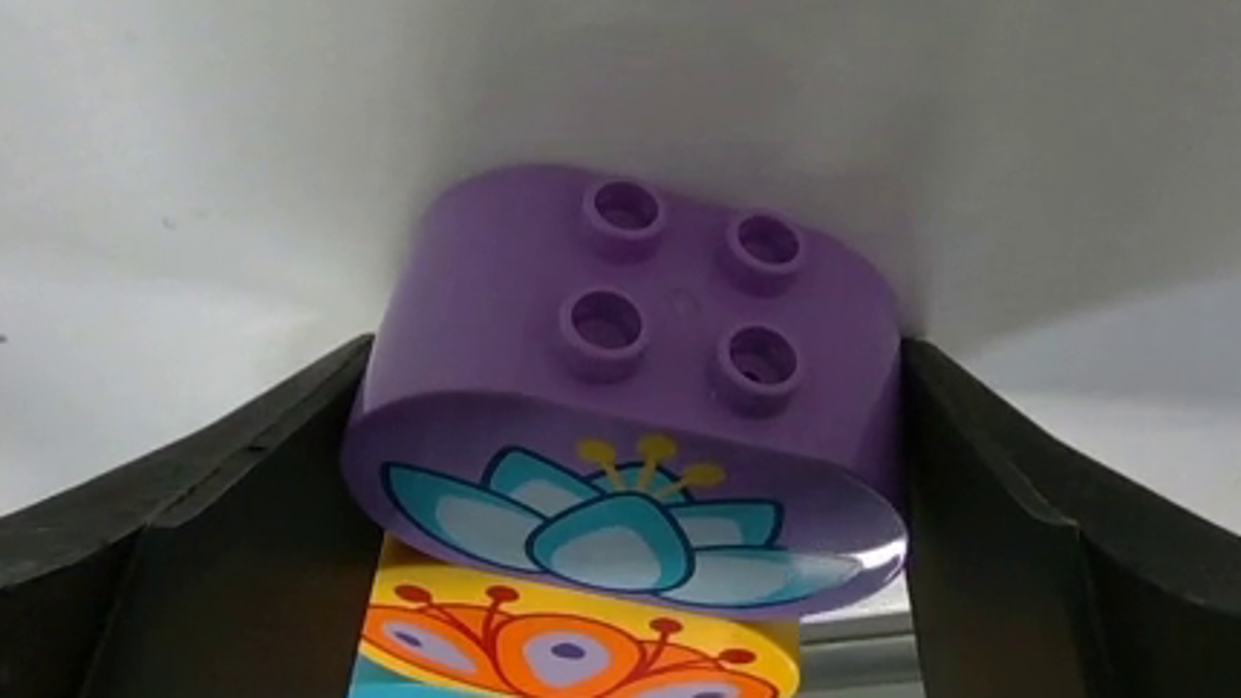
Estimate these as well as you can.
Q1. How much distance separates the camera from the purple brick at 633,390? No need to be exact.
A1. ~4 inches.

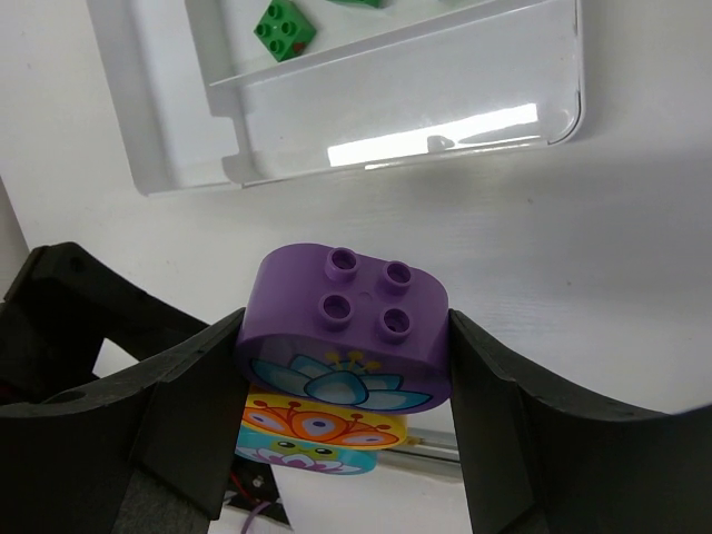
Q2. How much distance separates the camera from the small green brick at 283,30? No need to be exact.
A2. ~12 inches.

